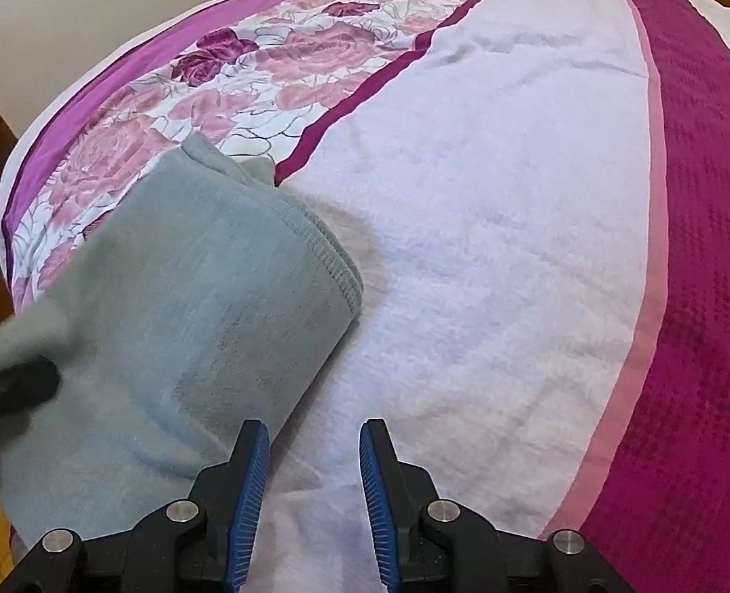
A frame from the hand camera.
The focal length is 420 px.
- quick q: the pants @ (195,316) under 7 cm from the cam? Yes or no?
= no
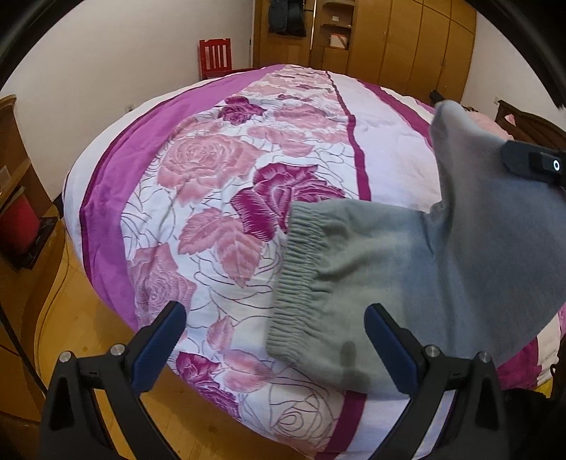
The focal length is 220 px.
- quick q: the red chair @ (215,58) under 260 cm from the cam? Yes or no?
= yes
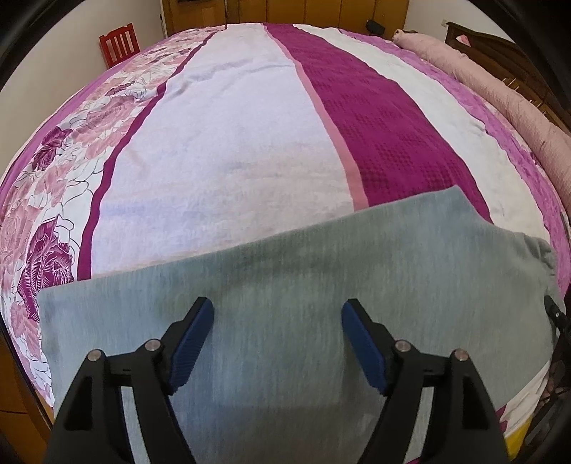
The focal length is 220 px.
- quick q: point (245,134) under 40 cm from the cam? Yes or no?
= yes
